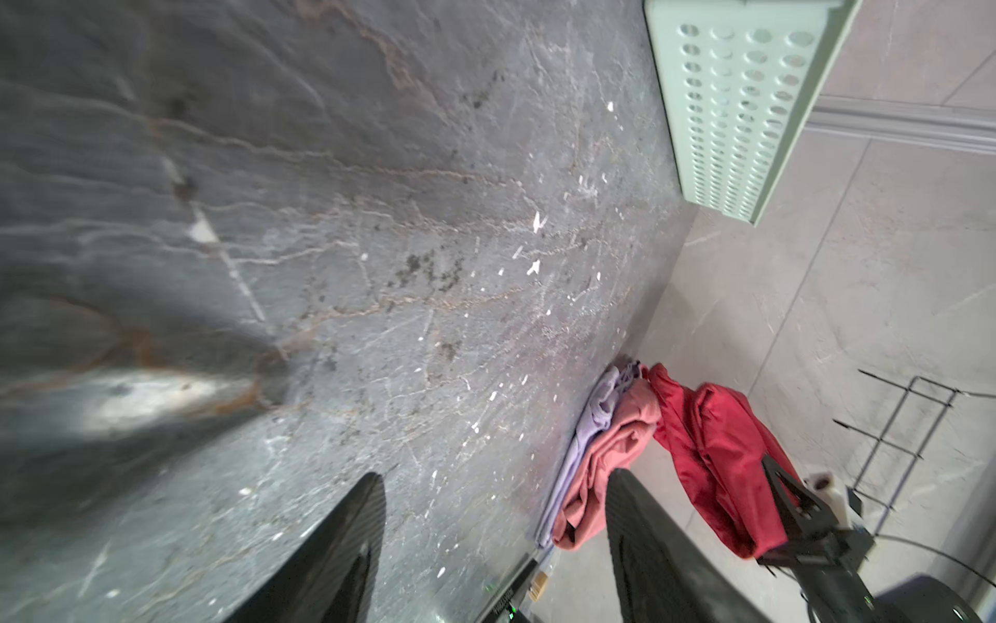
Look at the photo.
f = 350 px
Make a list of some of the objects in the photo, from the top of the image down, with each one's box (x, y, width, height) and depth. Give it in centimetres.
light green plastic basket: [644, 0, 216, 225]; 18.6 cm
lavender cloth: [537, 360, 102, 189]; 40.4 cm
pink cloth: [552, 378, 109, 172]; 43.3 cm

